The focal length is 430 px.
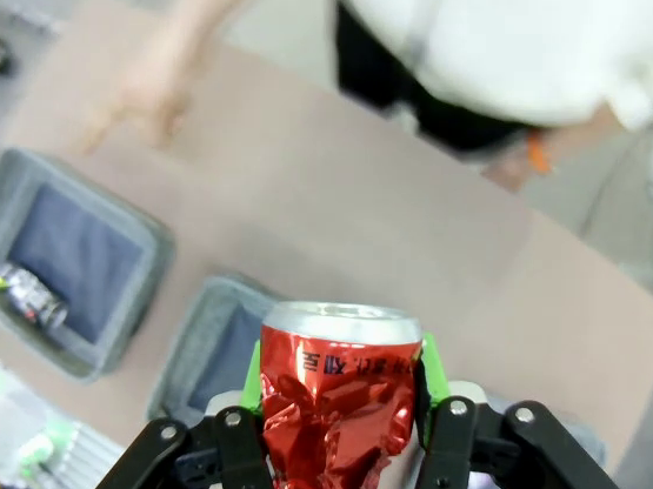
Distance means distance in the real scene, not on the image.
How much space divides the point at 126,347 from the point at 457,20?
1.879 feet

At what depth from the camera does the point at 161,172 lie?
1.855ft

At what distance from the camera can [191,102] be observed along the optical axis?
22.64 inches

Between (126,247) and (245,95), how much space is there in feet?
0.881

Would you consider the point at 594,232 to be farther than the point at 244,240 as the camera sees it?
Yes

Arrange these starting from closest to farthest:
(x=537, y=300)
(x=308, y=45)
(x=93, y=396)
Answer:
(x=93, y=396) < (x=537, y=300) < (x=308, y=45)

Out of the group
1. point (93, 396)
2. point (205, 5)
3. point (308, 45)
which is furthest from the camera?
point (308, 45)

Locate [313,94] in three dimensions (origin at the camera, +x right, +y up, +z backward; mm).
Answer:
(-19, 213, -589)

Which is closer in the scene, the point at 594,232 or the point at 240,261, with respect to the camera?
the point at 240,261

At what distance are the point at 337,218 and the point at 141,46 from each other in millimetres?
402

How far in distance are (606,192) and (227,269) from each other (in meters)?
1.666

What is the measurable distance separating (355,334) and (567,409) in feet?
2.159

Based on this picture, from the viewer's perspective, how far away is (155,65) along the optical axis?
381mm

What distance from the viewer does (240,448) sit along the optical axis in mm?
93

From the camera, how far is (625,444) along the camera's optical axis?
1.939 ft

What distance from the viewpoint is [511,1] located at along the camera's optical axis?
32.7 cm

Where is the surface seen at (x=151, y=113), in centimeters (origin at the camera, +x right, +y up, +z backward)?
(-17.6, 13.2, -39.6)

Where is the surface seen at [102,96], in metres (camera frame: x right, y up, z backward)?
(-0.337, 0.223, -0.564)

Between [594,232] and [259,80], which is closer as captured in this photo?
[259,80]

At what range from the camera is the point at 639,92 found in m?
0.364

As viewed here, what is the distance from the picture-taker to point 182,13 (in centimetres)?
37.2

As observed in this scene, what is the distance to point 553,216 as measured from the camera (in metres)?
1.520

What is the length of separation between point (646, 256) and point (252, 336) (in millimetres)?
1830
